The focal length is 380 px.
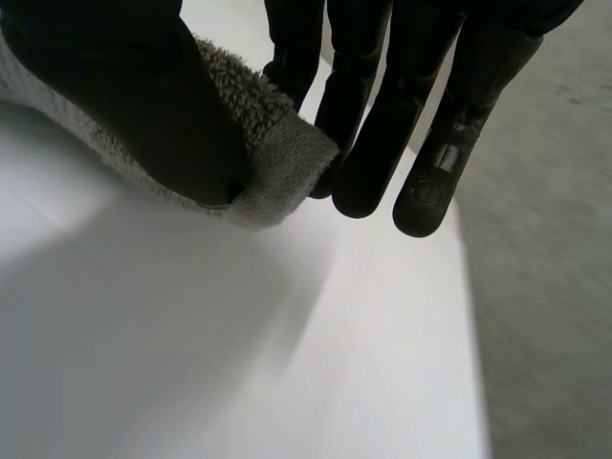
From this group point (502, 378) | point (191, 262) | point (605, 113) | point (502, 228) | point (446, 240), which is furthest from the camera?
point (502, 378)

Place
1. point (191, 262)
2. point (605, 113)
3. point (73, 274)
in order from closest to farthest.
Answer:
point (73, 274) < point (191, 262) < point (605, 113)

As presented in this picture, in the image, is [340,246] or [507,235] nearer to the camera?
[340,246]

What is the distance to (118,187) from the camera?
17.0cm

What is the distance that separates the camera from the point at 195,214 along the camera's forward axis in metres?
0.19

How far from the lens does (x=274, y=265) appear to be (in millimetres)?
215

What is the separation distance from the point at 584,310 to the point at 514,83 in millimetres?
422

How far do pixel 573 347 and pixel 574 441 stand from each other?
265mm

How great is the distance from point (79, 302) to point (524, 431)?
100.0cm

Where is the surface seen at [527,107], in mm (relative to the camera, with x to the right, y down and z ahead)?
(330, -175, 548)

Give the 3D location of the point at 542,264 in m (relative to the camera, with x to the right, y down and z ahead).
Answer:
(0.415, 0.066, 0.646)

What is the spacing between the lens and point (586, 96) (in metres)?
0.52

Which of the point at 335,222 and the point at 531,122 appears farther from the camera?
the point at 531,122

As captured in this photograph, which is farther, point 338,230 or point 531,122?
point 531,122

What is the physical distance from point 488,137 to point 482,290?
0.948ft

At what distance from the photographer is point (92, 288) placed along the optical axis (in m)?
0.14

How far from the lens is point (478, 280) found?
0.70 meters

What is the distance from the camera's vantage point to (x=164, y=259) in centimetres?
16.8

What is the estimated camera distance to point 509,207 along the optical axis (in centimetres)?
62.0

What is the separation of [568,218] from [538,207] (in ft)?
0.16

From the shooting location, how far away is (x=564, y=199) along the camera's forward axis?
1.932ft

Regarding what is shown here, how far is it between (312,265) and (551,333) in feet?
2.22

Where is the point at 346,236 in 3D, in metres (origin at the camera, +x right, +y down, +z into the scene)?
(0.033, 0.008, 0.282)
